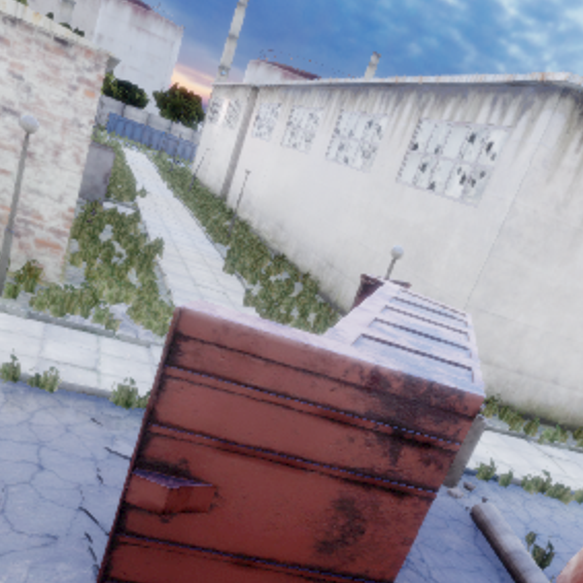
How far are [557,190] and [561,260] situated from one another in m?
1.83

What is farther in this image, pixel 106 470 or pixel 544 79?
pixel 544 79

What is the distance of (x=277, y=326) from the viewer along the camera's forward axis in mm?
5315

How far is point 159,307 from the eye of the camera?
15315mm

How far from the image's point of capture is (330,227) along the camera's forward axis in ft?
91.7

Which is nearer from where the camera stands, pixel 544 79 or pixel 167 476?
pixel 167 476

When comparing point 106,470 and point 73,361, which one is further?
point 73,361

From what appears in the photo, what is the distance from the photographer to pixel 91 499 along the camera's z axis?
7.48 m

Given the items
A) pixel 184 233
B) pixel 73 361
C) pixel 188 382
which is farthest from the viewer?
pixel 184 233

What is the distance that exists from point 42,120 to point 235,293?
27.9 ft

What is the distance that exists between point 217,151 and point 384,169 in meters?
32.9

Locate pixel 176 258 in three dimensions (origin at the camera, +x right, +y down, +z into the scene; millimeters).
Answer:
(-4082, -960, 23962)

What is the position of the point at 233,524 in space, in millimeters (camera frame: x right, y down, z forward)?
(-506, 2023, 5431)

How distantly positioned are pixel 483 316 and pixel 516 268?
4.69 feet

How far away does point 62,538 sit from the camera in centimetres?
658

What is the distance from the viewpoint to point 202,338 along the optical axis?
4.98 m

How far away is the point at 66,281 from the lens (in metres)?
16.3

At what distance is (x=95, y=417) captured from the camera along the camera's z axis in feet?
31.5

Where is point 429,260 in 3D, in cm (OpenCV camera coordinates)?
(401, -74, 1983)

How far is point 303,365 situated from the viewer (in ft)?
17.0

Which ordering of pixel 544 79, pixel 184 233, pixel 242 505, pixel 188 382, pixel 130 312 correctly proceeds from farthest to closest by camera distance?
pixel 184 233
pixel 544 79
pixel 130 312
pixel 242 505
pixel 188 382

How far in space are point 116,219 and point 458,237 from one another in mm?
13167

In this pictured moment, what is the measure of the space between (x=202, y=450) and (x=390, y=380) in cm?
163
